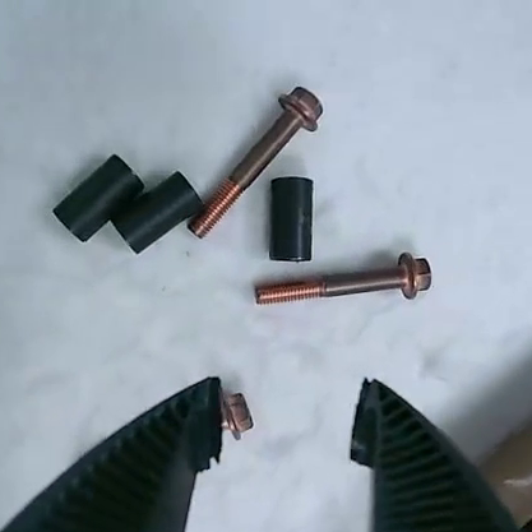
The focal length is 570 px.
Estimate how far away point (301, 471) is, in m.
0.251
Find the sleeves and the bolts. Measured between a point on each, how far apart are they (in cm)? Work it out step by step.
Sleeves: at (292, 220), depth ≈ 23.0 cm
Bolts: at (251, 162), depth ≈ 23.2 cm
Offset across the image ≈ 2.9 cm
Depth offset = 23.2 − 23.0 = 0.2 cm
Straight-line distance = √(offset across the image² + depth offset²) = √(2.9² + 0.2²) = 2.9 cm
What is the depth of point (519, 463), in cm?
24.1
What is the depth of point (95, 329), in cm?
23.6
